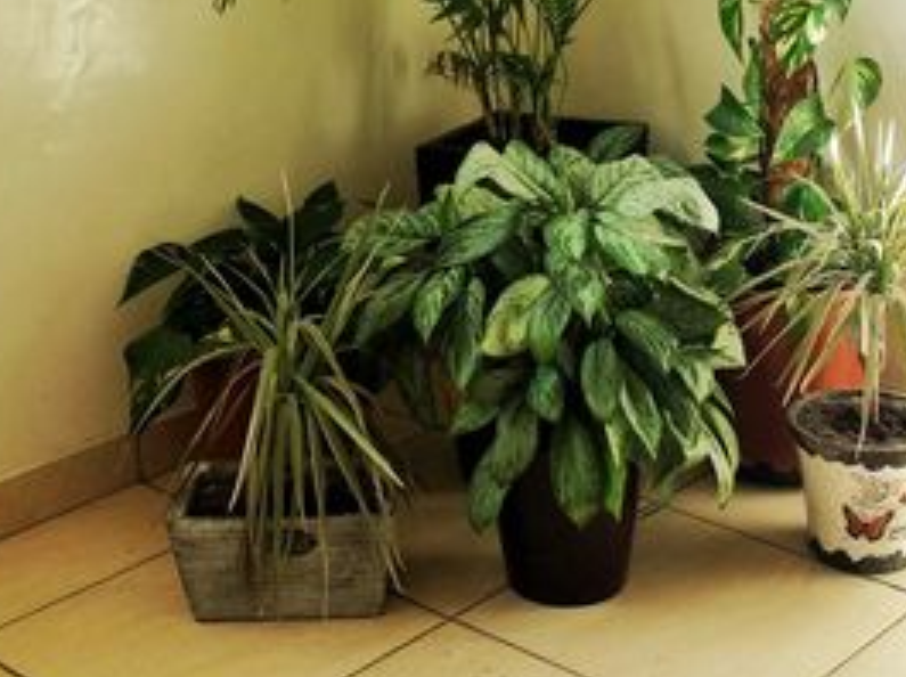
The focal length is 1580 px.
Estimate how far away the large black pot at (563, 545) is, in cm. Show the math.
Edges: (546, 456), (546, 606)
Actual size: about 20.5 cm
Size in pixels = 606 - 456 = 150 px
Distance = focal length * actual size / size in pixels = 1580 * 20.5 / 150 = 215.9 cm
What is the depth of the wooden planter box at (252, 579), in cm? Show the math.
Edges: (167, 535), (394, 535)
Actual size: about 30.7 cm
Size in pixels = 394 - 167 = 227 px
Distance = focal length * actual size / size in pixels = 1580 * 30.7 / 227 = 213.7 cm
